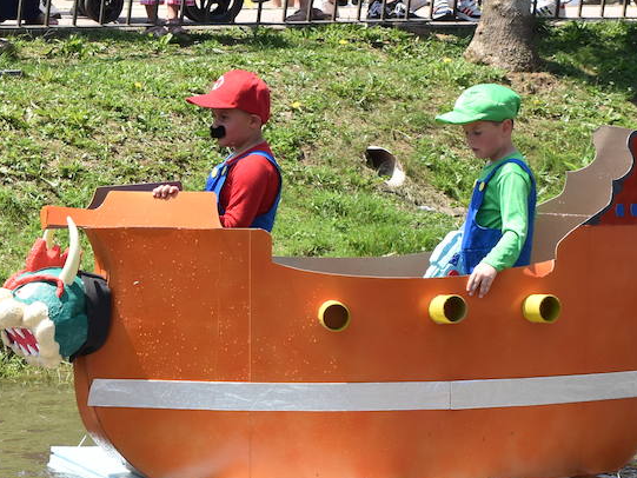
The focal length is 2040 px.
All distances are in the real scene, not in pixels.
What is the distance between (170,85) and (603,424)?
5.50 meters

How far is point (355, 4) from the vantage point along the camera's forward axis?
16.9 m

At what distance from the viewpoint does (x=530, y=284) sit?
8.72m

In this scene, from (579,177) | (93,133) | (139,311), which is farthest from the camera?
(93,133)

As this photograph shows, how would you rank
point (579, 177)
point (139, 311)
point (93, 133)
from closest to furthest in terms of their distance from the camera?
point (139, 311) → point (579, 177) → point (93, 133)

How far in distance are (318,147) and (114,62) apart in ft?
5.29

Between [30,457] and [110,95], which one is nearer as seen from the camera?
[30,457]

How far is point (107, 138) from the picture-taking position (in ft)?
42.5

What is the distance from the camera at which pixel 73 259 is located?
26.4ft

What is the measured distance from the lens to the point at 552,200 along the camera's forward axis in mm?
10225

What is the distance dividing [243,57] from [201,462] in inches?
251

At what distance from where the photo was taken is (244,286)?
27.2ft

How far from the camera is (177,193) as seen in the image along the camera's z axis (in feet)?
30.0

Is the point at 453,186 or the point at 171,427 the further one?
the point at 453,186

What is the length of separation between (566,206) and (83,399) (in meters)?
2.82

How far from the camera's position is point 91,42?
14.4 metres

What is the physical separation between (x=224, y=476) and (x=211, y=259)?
3.09 feet

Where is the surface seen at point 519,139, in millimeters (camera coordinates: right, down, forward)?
(1386, -684, 14021)

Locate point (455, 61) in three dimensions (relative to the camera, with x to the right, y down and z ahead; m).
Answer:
(1.01, -1.32, 15.12)

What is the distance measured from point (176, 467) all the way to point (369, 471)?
0.81 meters

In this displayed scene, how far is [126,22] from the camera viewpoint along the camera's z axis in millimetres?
15041

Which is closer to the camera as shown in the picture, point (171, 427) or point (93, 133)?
point (171, 427)

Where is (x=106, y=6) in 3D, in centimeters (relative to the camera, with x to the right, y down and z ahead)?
(-155, -171, 1505)
